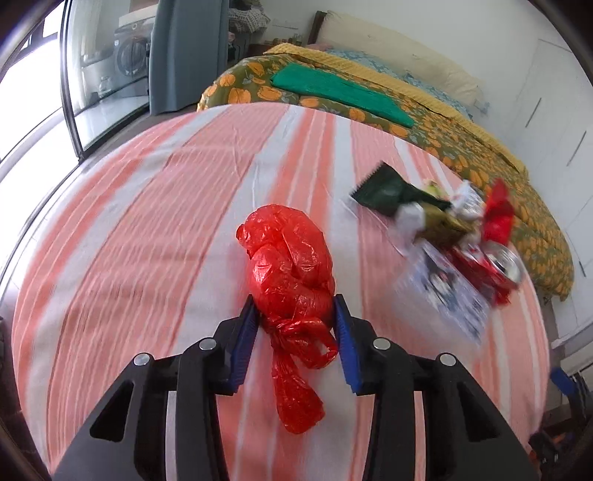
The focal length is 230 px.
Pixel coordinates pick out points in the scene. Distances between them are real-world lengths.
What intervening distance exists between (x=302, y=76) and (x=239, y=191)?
45.1cm

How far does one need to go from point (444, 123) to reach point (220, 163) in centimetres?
98.2

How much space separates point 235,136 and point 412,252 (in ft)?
0.739

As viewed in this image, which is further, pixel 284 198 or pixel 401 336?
pixel 284 198

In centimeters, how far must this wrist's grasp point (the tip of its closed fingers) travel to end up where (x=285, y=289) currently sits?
3.3

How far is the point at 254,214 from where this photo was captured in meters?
0.131

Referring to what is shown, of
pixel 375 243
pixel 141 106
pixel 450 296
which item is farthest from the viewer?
pixel 141 106

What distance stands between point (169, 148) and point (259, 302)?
0.208m

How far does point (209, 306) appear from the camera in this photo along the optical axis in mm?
124

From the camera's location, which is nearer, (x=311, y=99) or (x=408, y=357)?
(x=408, y=357)

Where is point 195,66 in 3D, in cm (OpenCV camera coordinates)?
(-70.4, -126.9, 108.3)

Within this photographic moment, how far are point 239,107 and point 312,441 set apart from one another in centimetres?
39.9

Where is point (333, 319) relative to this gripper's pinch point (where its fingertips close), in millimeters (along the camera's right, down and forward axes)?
(18, 0, -26)

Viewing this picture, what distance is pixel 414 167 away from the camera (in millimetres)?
311

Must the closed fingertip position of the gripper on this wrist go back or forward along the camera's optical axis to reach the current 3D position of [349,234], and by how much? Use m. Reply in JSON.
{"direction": "forward", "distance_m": 0.054}

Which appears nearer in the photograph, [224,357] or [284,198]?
[224,357]

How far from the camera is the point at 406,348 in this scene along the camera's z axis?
13.3cm

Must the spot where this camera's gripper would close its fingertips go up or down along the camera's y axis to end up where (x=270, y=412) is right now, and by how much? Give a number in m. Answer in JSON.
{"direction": "down", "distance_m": 0.052}

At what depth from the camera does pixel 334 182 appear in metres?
0.223

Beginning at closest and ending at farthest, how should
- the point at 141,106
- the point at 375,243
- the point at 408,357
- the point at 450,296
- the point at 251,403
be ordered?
the point at 408,357 < the point at 251,403 < the point at 450,296 < the point at 375,243 < the point at 141,106

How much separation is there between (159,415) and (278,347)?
2.57 inches

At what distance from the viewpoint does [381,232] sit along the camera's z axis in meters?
0.196

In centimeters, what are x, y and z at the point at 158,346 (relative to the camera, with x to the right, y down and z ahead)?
(-7.7, 5.5, 10.1)

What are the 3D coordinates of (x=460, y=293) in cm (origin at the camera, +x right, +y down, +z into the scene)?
(11.9, 3.3, 13.1)

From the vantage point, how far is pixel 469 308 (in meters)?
0.125

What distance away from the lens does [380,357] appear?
6.7cm

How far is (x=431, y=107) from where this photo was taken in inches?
32.24
